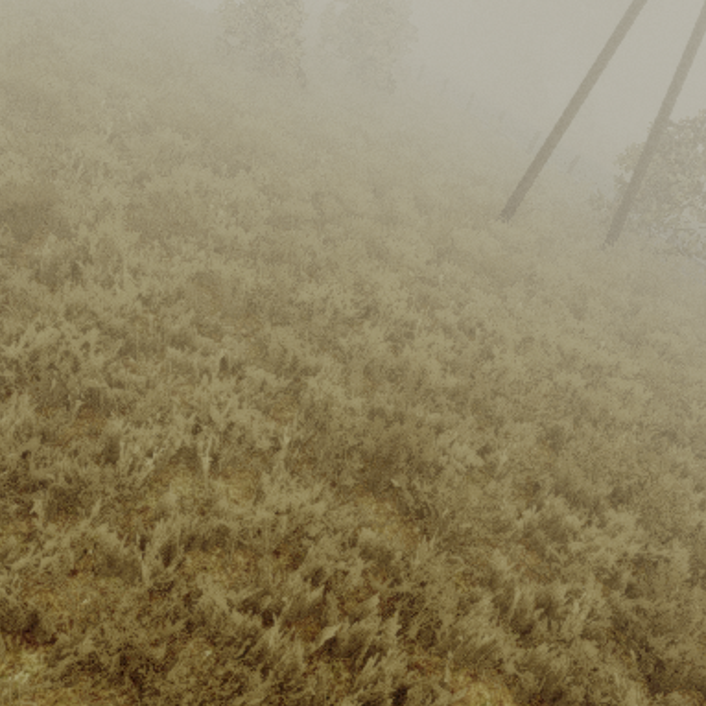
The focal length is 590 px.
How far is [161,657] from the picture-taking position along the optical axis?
3.05 m

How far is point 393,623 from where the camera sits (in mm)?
3785

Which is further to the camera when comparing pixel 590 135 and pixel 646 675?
pixel 590 135

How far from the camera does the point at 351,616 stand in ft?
12.9

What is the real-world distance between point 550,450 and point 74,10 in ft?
48.2

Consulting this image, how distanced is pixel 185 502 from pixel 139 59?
962 cm

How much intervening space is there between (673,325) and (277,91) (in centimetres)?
1053

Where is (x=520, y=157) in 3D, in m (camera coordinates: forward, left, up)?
(20.61, -6.16, 7.14)

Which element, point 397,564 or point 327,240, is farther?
point 327,240

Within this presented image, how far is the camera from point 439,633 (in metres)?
3.55

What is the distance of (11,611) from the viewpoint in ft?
10.8

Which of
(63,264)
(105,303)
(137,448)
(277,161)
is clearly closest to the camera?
(137,448)

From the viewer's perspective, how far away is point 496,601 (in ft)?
13.4

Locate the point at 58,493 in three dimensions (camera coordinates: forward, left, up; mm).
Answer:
(3941, 1822, -863)

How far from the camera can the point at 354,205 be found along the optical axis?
981cm

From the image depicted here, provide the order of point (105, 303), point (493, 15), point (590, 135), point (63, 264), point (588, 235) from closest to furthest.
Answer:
point (105, 303) → point (63, 264) → point (588, 235) → point (590, 135) → point (493, 15)

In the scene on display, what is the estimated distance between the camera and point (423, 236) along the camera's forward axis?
982cm

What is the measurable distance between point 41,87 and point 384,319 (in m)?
6.27

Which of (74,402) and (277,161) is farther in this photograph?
(277,161)

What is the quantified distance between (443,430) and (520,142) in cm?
2205

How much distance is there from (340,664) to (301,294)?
3.59 metres

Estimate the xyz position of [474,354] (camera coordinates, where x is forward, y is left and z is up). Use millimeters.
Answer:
(7404, -1579, -6)

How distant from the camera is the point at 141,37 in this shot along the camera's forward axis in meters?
14.4
